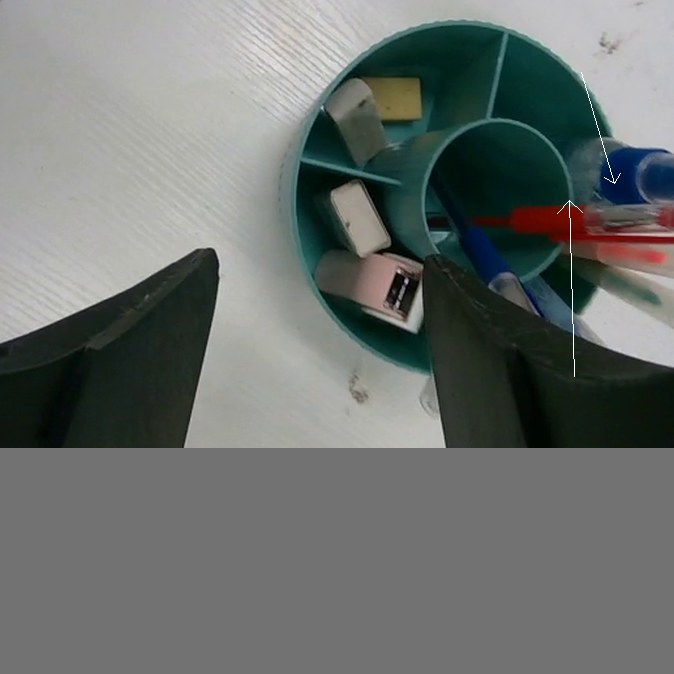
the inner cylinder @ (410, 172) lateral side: Right.
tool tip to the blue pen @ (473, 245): 7.5 centimetres.
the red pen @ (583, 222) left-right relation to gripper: Right.
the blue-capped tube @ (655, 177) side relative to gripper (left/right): Right.
